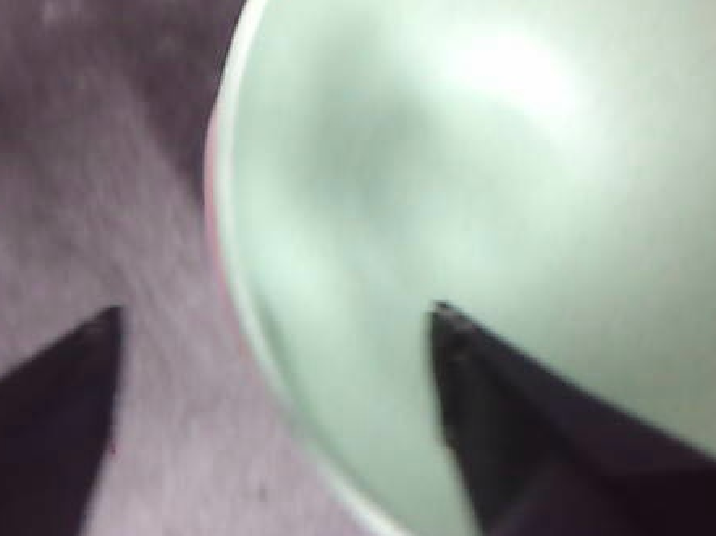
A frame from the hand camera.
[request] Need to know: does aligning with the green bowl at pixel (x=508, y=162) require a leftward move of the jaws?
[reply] No
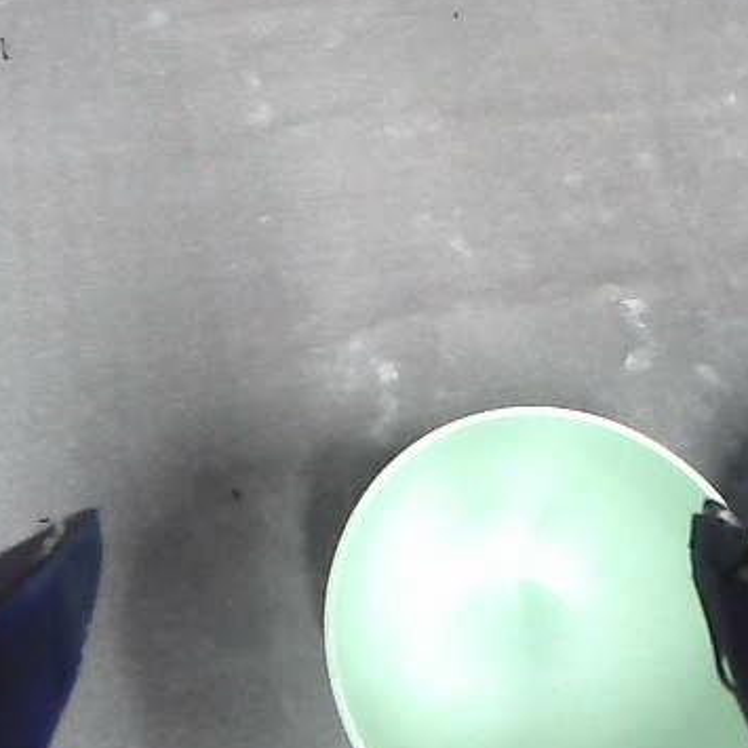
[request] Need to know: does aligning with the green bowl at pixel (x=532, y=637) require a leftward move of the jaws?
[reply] No
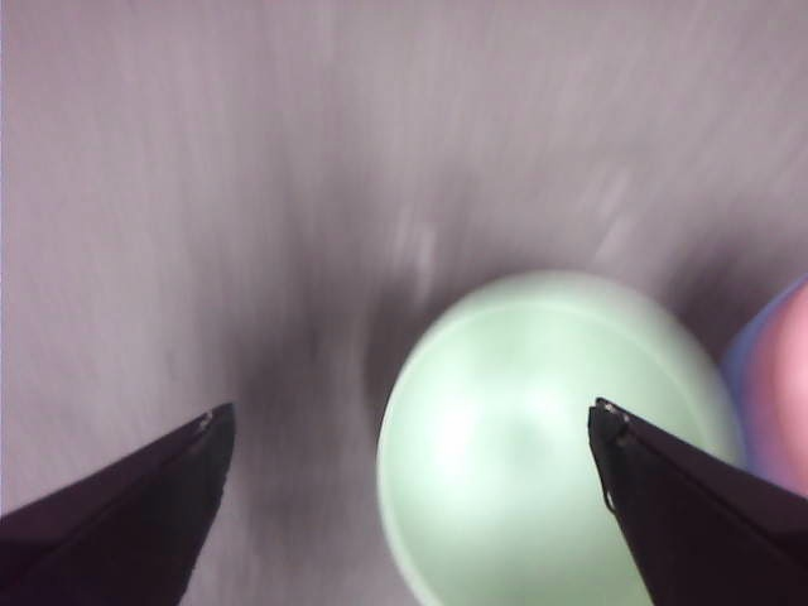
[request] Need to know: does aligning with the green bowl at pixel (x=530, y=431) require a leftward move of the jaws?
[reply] No
